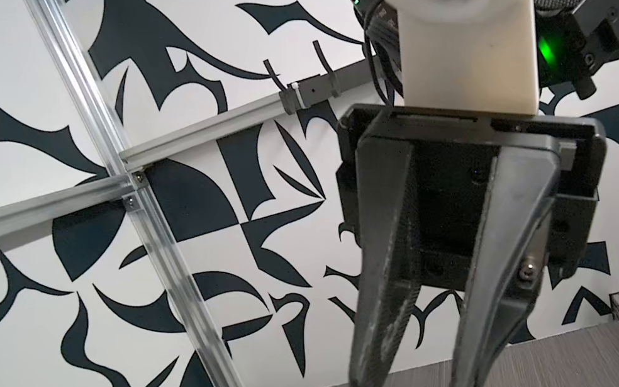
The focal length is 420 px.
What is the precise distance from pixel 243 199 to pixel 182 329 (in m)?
0.257

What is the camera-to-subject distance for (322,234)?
73.8 cm

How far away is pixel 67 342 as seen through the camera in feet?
2.135

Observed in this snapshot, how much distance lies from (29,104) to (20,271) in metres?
0.225

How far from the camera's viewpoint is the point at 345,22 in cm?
65.6

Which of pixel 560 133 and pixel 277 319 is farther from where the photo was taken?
pixel 277 319

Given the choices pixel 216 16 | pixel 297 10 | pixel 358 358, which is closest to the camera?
pixel 358 358

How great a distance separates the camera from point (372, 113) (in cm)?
17.1

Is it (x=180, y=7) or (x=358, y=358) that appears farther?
(x=180, y=7)

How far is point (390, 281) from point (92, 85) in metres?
0.781

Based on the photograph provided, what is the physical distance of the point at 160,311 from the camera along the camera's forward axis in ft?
2.615

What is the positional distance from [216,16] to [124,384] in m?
0.535

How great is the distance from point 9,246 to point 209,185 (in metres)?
0.265

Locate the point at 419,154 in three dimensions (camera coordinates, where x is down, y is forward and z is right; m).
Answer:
(-0.013, 0.145, 0.040)

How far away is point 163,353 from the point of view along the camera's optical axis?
77.1 cm

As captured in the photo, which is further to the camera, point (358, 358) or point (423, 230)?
point (423, 230)

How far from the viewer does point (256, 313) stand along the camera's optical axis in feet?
2.667

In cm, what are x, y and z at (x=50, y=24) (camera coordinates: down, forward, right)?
(-22.6, 77.8, -36.6)

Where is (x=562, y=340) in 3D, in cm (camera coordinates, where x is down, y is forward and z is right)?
(20.7, 54.9, 38.2)

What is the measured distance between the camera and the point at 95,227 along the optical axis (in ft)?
2.445

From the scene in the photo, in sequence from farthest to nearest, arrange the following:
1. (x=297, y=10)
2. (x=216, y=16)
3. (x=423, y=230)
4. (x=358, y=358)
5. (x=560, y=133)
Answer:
(x=216, y=16) > (x=297, y=10) > (x=423, y=230) > (x=560, y=133) > (x=358, y=358)

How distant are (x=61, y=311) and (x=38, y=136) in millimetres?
232

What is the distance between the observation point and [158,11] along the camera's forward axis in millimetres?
747
